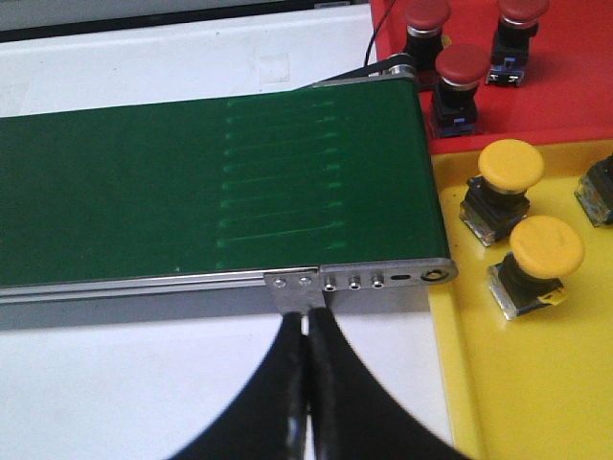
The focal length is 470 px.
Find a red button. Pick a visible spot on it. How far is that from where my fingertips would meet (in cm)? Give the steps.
Where the fingertips would meet: at (315, 348), depth ≈ 11.7 cm
Red button: at (424, 14), depth ≈ 37.1 cm
Ahead = object depth - fingertip depth = 37.1 - 11.7 = 25.4 cm
Right of the fingertips ≈ 9.2 cm
Down from the fingertips ≈ -19.1 cm
Total distance = √(ahead² + right² + down²) = √(25.4² + 9.2² + (-19.1)²) = 33.1 cm
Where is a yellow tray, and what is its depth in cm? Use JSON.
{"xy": [529, 379], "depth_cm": 29.9}
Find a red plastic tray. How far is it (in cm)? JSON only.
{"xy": [562, 104], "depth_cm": 40.6}
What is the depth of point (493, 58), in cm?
40.5
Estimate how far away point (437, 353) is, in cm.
31.6
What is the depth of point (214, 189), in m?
0.318
